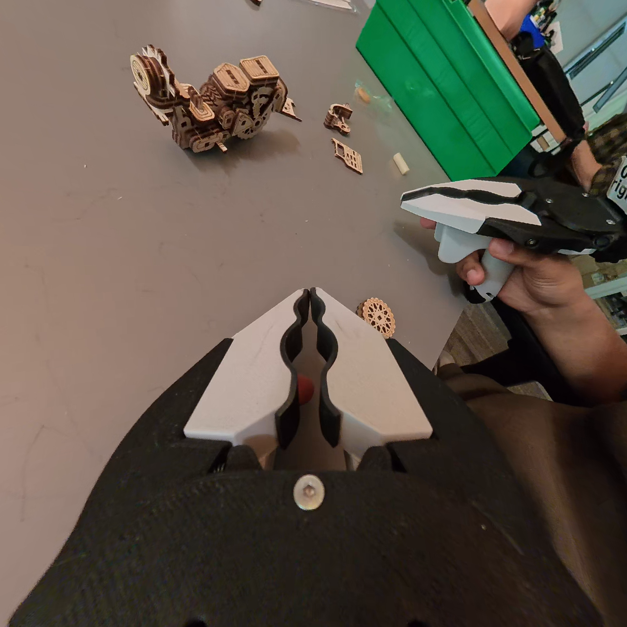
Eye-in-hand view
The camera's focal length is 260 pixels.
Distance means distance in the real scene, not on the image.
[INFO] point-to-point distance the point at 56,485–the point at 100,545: 7.4 cm
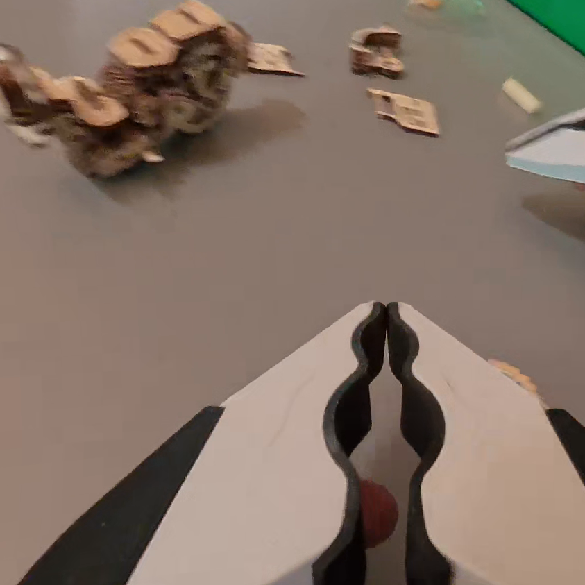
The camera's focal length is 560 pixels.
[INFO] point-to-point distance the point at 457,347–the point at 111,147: 16.3 cm
